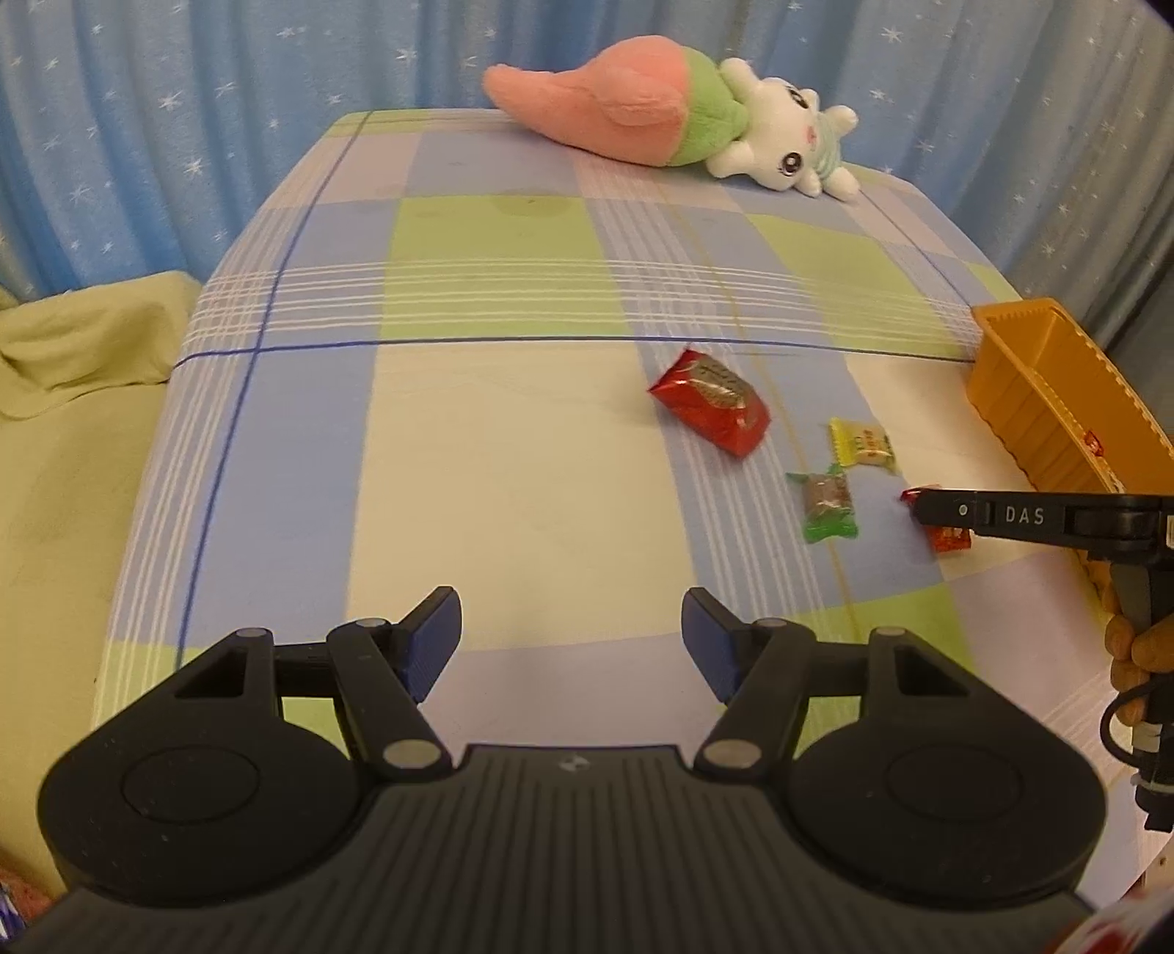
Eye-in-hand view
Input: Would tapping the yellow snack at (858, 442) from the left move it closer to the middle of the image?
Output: no
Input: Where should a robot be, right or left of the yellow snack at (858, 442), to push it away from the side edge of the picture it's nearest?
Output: right
